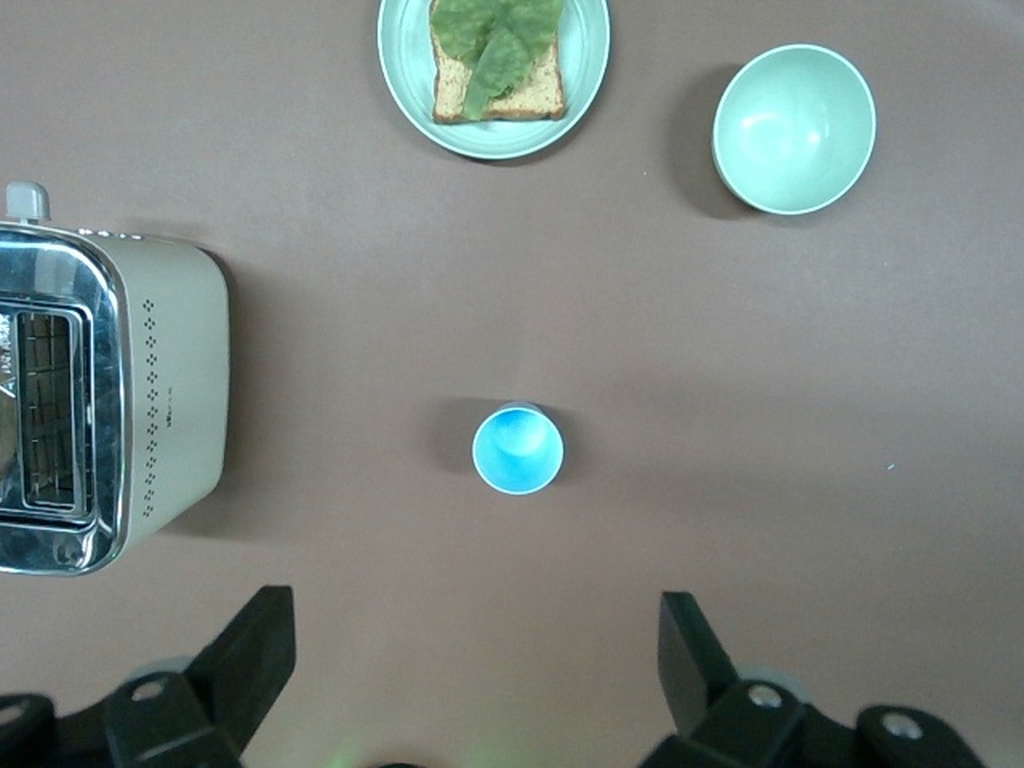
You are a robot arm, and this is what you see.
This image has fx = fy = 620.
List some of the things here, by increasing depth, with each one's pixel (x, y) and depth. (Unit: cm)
- white toaster: [114, 348], 42.4 cm
- green lettuce leaf: [501, 40], 51.8 cm
- bread slice: [541, 95], 54.0 cm
- mint green plate: [404, 40], 54.1 cm
- mint green bowl: [794, 128], 55.2 cm
- blue cup: [517, 450], 61.3 cm

